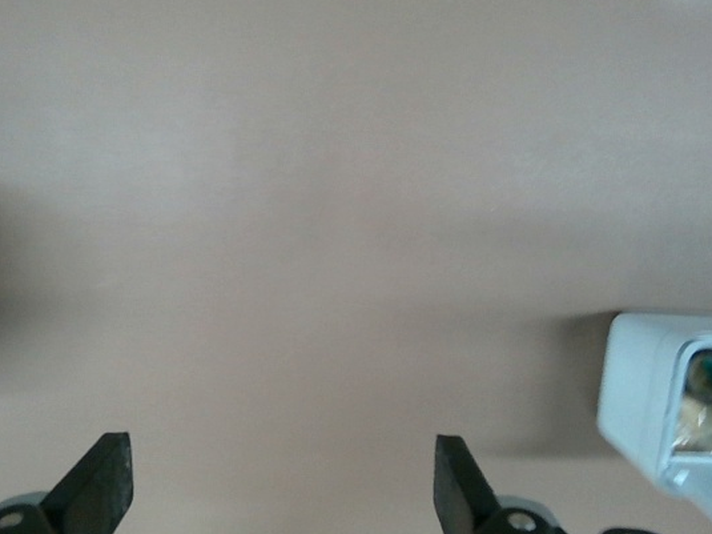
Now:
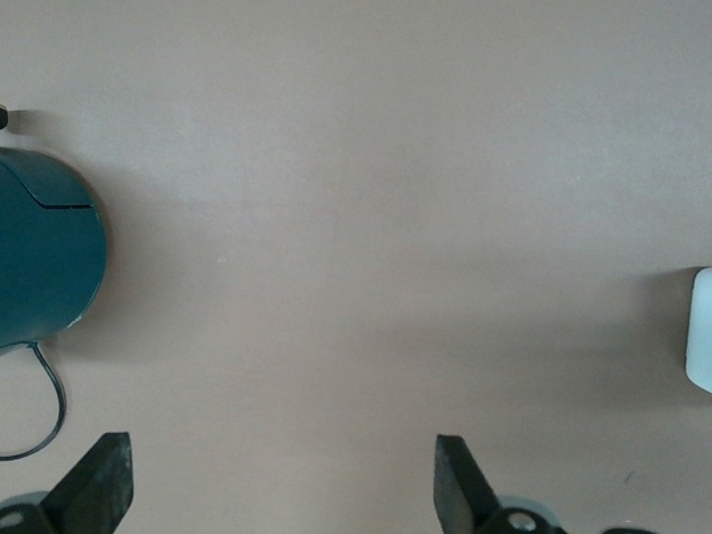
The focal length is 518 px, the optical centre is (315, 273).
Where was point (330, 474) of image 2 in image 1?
[220, 517]
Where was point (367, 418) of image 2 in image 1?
[260, 460]
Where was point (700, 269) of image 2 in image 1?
[617, 313]
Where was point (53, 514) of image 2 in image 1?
on the gripper
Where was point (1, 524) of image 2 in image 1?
on the gripper
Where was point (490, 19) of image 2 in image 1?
[401, 29]
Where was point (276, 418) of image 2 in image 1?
[161, 457]
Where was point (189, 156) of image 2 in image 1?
[64, 169]
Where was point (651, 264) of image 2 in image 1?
[567, 305]
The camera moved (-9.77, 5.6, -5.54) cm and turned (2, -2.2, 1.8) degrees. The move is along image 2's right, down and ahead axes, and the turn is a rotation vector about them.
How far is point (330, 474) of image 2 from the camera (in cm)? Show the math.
Match in image 1: (220, 517)
Lens distortion: small
Corrected for the turn = (220, 517) rotated by (-2, 2.2, -1.8) degrees = (247, 541)
Shift in x = 247 − 330 = -83 px
Pixels from centre = 247 − 315 = -68 px
Depth = (focal length × move right − pixels from centre × move ahead) / shift = (518 × (-9.77) − (-68) × (-5.54)) / (-83) = (-5060.86 − 376.72) / (-83) = -5437.58 / (-83) = 65.5 cm
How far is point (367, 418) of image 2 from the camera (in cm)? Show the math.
Match in image 1: (260, 460)
Lens distortion: small
Corrected for the turn = (260, 460) rotated by (-2, 2.2, -1.8) degrees = (286, 481)
Shift in x = 286 − 367 = -81 px
Pixels from centre = 286 − 315 = -29 px
Depth = (focal length × move right − pixels from centre × move ahead) / shift = (518 × (-9.77) − (-29) × (-5.54)) / (-81) = (-5060.86 − 160.66) / (-81) = -5221.52 / (-81) = 64.5 cm
